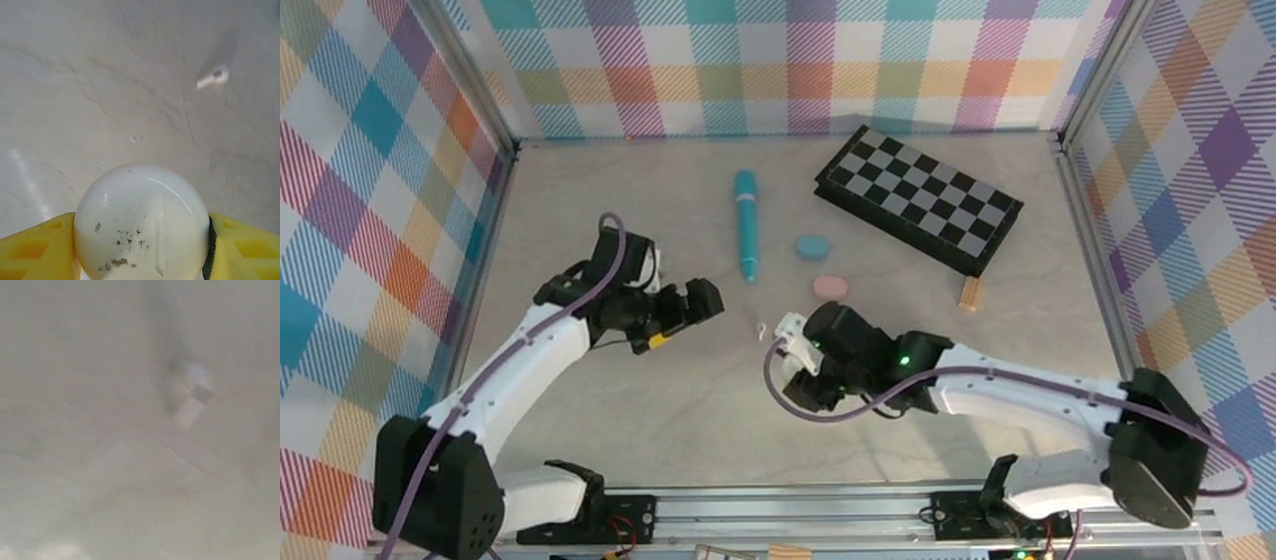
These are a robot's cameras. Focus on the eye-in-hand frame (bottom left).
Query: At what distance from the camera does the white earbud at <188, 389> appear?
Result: Looks like 9.5 inches.
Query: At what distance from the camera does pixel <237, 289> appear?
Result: Looks like 9.7 inches.
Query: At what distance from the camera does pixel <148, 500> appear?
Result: Looks like 9.4 inches.
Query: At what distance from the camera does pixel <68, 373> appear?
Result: Looks like 7.9 inches.
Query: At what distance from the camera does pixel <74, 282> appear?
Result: Looks like 7.7 inches.
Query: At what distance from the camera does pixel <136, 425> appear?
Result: Looks like 8.9 inches.
